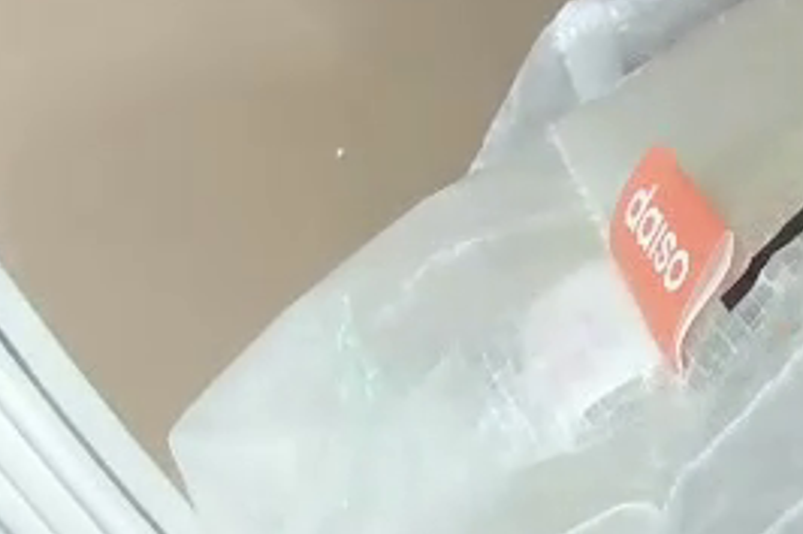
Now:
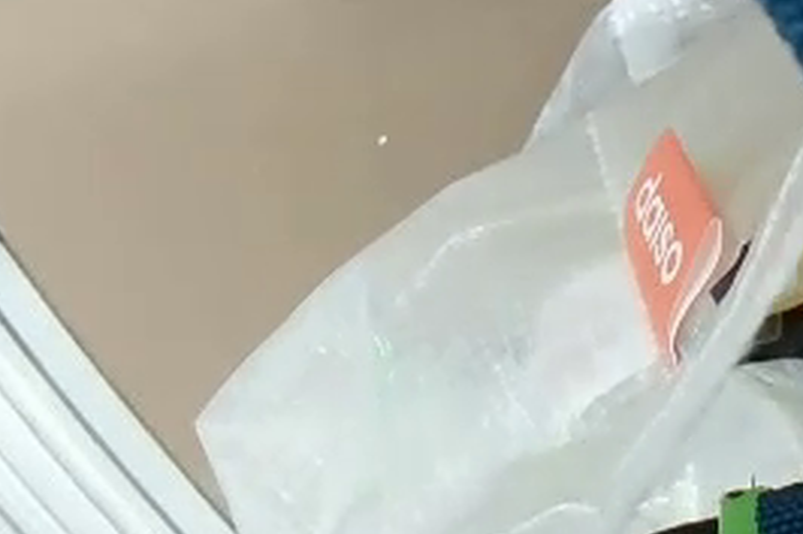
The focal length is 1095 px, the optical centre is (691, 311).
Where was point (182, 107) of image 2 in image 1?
[152, 120]
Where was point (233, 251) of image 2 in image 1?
[201, 259]
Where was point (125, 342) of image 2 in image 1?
[100, 346]
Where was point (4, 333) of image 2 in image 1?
out of view
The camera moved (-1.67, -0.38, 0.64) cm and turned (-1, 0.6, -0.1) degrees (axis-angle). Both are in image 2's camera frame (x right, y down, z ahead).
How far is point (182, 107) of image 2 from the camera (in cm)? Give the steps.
Match in image 1: (152, 120)
Lens distortion: too large to triangulate
Depth by eye ≈ 25.9 cm
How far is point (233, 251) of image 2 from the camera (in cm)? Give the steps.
Match in image 1: (201, 259)
Lens distortion: too large to triangulate
Depth by eye ≈ 27.5 cm
